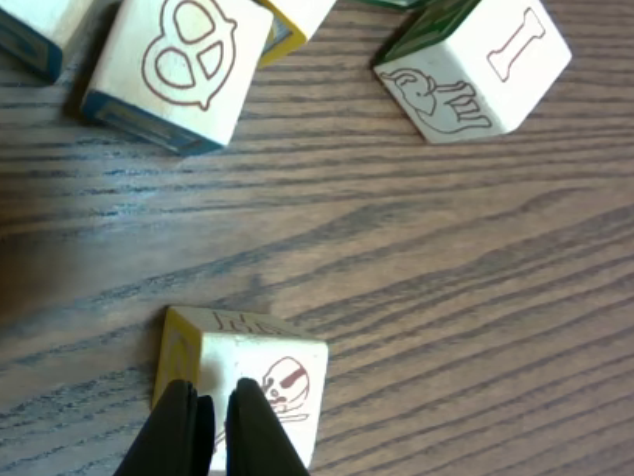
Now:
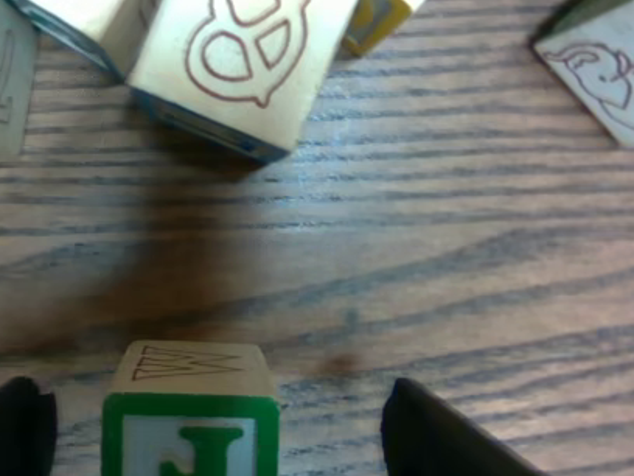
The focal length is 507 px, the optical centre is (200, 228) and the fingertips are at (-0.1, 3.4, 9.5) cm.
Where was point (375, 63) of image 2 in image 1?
[265, 74]
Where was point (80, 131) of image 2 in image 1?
[14, 128]
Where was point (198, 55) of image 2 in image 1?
[152, 65]
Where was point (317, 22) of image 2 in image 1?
[242, 44]
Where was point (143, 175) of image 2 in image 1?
[76, 168]
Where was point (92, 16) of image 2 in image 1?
[59, 25]
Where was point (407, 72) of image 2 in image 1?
[289, 83]
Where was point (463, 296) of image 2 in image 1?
[334, 258]
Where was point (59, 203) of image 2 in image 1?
out of view
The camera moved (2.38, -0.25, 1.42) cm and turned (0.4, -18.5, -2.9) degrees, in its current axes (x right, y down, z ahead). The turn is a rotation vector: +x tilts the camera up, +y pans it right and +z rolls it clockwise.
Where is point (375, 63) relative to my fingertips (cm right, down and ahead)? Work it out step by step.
Same point in image 1: (265, 74)
Lens distortion: small
With the camera's turn undone = (265, 74) rotated by (-0.4, 18.5, 2.9) degrees = (454, 70)
Parallax in x = 454 - 375 = 79 px
Pixels from centre = 454 - 200 = 254 px
Depth = (focal length * move right - pixels from centre * move ahead) / parallax = (507 * 2.38 - 254 * 1.42) / 79 = (1206.66 - 360.68) / 79 = 845.98 / 79 = 10.7 cm
Right of the camera = (x - centre x) * depth / focal length = (375 - 200) * 10.7 / 507 = 3.7 cm
Down from the camera = (y - centre y) * depth / focal length = (63 - 228) * 10.7 / 507 = -3.5 cm
From the fingertips = (right, down, depth) - fingertips = (3.7, -3.5, 10.7) - (-0.1, 3.4, 9.5) = (3.8, -6.9, 1.2) cm
Between the fingers? no
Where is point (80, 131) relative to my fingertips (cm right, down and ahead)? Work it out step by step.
Same point in image 1: (14, 128)
Lens distortion: small
With the camera's turn undone = (14, 128) rotated by (-0.4, 18.5, 2.9) degrees = (190, 133)
Parallax in x = 190 - 80 = 110 px
Pixels from centre = 190 - 200 = -10 px
Depth = (focal length * move right - pixels from centre * move ahead) / parallax = (507 * 2.38 - (-10) * 1.42) / 110 = (1206.66 - (-14.2)) / 110 = 1220.86 / 110 = 11.1 cm
Right of the camera = (x - centre x) * depth / focal length = (80 - 200) * 11.1 / 507 = -2.6 cm
Down from the camera = (y - centre y) * depth / focal length = (131 - 228) * 11.1 / 507 = -2.1 cm
From the fingertips = (right, down, depth) - fingertips = (-2.6, -2.1, 11.1) - (-0.1, 3.4, 9.5) = (-2.5, -5.5, 1.6) cm
Between the fingers? no
